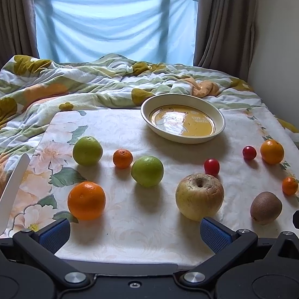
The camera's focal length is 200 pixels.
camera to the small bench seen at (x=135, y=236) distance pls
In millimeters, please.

Close to 263 millimeters.

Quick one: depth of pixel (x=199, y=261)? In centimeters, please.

I'd say 23.6 centimeters.

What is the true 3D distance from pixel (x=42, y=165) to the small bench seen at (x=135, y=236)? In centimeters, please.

It comes to 22.8 centimeters.

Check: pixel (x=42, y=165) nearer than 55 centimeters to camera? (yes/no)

yes

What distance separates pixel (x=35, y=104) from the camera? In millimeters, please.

Around 840 millimeters.

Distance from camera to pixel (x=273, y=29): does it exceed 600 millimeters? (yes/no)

yes

